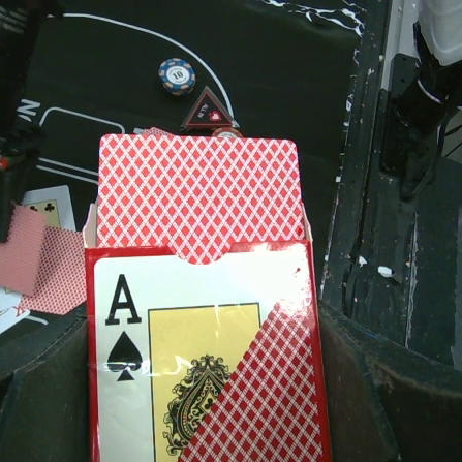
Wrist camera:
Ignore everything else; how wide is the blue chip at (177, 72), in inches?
1.7 in
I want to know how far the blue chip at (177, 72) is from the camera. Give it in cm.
48.1 cm
